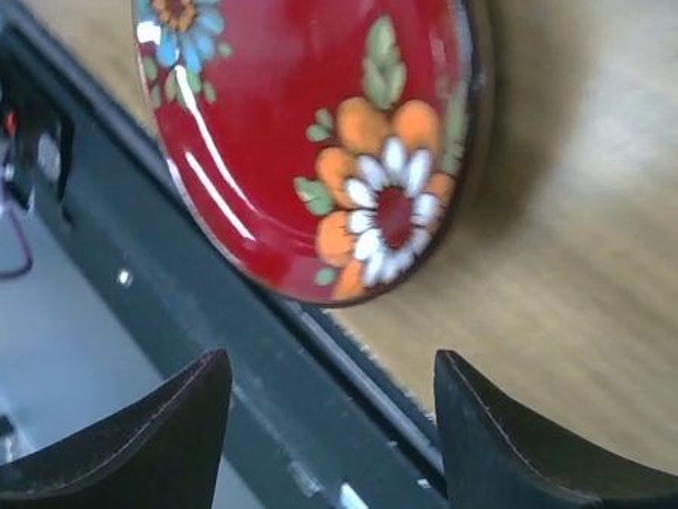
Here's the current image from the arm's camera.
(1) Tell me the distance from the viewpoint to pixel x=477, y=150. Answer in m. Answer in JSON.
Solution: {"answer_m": 0.168}
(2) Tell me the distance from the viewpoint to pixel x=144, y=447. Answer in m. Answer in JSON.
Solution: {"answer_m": 0.088}
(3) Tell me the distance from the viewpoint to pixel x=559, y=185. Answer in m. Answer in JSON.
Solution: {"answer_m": 0.175}
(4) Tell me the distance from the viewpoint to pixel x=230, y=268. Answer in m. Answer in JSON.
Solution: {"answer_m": 0.312}
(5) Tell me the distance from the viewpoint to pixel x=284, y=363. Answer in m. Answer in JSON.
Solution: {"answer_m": 0.299}
